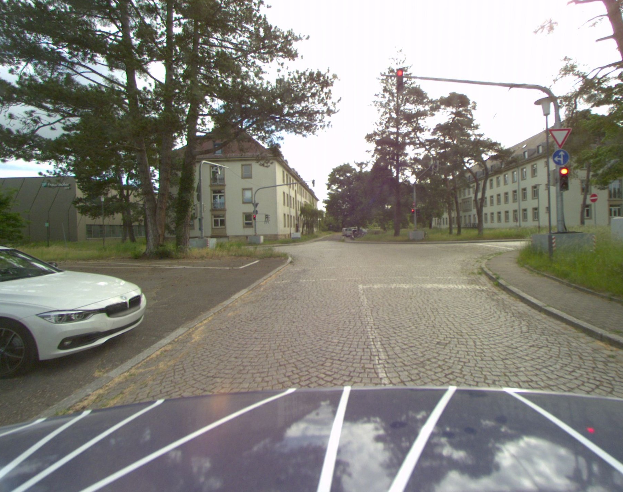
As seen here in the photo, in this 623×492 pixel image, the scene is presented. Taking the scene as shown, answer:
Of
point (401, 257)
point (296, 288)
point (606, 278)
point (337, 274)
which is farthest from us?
point (401, 257)

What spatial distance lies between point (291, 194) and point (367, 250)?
35.6 meters

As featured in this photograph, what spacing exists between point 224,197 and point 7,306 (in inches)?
1911

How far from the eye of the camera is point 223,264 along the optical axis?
1529 cm

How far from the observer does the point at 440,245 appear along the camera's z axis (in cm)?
2460

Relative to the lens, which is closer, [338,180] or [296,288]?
[296,288]

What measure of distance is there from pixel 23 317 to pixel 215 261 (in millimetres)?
12972

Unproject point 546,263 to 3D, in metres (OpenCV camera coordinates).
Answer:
(7.41, 0.57, 9.02)

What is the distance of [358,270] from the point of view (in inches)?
473

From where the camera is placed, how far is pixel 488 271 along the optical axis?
10.2 m

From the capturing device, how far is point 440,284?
8694 millimetres

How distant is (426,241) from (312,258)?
56.7 feet

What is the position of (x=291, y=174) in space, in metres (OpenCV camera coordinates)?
(-3.30, -12.78, 55.67)

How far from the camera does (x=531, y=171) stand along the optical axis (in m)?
46.2

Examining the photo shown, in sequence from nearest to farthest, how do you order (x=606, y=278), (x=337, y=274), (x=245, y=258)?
(x=606, y=278) < (x=337, y=274) < (x=245, y=258)

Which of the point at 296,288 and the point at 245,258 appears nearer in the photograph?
the point at 296,288

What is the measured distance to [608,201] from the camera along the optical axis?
39292mm

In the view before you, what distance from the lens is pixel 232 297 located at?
8.56m

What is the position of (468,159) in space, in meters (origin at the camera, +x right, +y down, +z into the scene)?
(14.77, -8.07, 27.20)

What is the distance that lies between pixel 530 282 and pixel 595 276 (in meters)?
1.69

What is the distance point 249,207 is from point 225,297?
3822cm

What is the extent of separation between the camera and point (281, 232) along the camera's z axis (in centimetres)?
4625

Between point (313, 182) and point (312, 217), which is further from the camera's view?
point (312, 217)
